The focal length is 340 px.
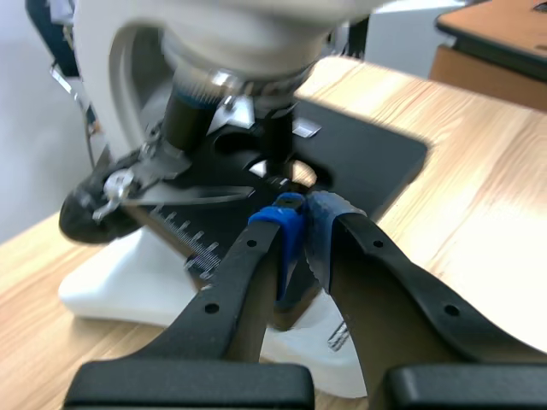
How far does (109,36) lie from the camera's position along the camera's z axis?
0.154 m

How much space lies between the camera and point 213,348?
0.198ft

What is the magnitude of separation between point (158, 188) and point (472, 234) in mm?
348

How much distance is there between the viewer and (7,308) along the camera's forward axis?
33.9 cm

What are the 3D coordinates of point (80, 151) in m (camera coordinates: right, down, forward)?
(-0.771, -0.235, 1.314)

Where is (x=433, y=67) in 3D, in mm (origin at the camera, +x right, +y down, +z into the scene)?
(454, -415, 963)

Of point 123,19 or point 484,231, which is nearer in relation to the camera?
point 123,19

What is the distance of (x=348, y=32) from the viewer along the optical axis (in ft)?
6.722

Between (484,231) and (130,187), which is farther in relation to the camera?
(484,231)

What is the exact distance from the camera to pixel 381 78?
0.641m

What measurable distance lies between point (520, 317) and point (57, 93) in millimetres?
1444

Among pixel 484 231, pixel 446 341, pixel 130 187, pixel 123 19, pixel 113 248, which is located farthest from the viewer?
pixel 484 231

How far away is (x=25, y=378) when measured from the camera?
0.953 feet

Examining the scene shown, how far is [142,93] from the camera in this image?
0.657 feet

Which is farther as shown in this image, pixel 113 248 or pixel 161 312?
pixel 113 248

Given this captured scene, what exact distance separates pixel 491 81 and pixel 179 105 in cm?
95.0

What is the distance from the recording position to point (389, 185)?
0.169 metres

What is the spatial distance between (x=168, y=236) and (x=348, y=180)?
0.093 meters

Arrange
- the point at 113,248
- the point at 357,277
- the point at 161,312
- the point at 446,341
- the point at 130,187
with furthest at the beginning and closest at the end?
the point at 113,248
the point at 161,312
the point at 130,187
the point at 357,277
the point at 446,341

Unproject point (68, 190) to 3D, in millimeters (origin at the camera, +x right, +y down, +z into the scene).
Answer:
(-799, -81, 1283)

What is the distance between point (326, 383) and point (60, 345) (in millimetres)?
247

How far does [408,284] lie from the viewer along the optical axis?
0.075 meters

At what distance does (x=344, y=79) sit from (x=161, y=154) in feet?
1.768
